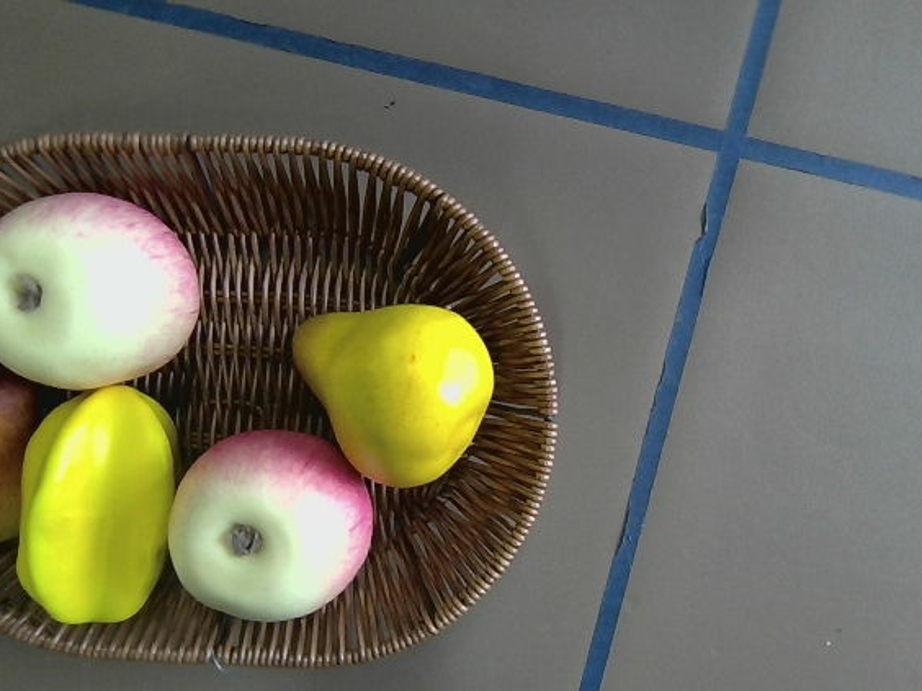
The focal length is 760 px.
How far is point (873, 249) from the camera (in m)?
0.356
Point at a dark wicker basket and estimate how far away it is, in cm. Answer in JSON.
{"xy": [298, 227], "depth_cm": 34.8}
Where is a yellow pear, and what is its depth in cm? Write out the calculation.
Pixel: (401, 374)
Edges: (366, 312), (451, 465)
Size in the image = √((451 - 366)² + (465 - 312)²) = 175 px
Real size ≈ 7.1 cm
Depth = focal length × real size / size in the image = 760 × 7.1 / 175 = 30.8 cm
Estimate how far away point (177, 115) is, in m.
0.352
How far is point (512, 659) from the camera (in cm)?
38.3
